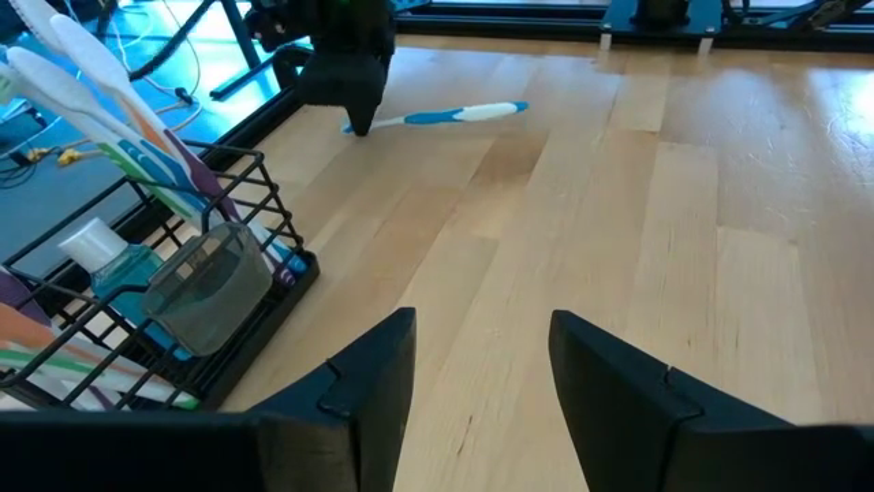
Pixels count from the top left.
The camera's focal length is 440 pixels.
- sideways move needed to align with the white cap? (Unit: centimeters) Format: JSON Count left as positive.
- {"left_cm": 19.0}
- Report the distance the white cap lies ahead of the fingertips along the gripper's heading. (Unit: centimeters) Format: JSON
- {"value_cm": 11.7}
